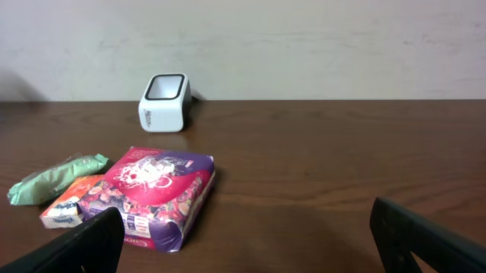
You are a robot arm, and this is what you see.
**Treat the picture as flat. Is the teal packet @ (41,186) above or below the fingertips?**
Above.

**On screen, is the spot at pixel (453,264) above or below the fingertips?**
Below.

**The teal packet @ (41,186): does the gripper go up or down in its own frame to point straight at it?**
Down.

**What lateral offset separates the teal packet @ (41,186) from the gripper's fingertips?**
Left: 10.5 in.

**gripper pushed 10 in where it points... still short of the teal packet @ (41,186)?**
No.

